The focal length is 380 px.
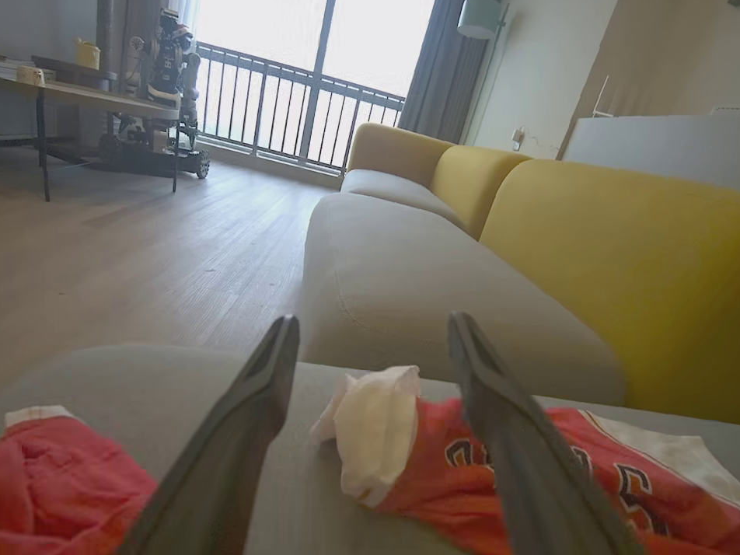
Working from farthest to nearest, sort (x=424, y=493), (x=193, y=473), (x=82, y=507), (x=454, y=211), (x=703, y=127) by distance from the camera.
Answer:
(x=454, y=211) → (x=703, y=127) → (x=424, y=493) → (x=82, y=507) → (x=193, y=473)

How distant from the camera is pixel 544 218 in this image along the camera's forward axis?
117.8cm

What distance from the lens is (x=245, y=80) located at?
354.1 cm

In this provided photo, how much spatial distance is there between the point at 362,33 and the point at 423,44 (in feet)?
1.87

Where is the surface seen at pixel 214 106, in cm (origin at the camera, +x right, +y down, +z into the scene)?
(-145.6, -160.4, 359.8)

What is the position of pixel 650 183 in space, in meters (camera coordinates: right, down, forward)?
(0.631, -0.211, 0.847)

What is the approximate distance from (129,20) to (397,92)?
220.1 cm

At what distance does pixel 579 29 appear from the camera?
182.1 centimetres

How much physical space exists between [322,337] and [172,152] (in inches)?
96.64

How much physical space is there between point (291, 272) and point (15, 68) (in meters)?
1.65

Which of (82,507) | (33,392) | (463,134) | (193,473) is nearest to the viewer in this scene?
(193,473)

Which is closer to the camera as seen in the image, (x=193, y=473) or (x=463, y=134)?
(x=193, y=473)

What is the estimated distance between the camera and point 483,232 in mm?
1640

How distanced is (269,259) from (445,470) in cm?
147.5

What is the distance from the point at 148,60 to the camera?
2.33 m

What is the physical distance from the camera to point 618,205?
886 millimetres

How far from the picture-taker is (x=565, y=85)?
1833 millimetres

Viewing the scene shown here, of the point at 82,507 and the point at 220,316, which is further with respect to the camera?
the point at 220,316

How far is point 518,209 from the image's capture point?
4.506ft

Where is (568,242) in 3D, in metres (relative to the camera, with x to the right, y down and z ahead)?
(0.536, -0.095, 1.024)

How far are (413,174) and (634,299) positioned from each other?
2.15 m

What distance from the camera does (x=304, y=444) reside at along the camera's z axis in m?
0.27

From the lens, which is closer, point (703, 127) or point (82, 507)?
point (82, 507)
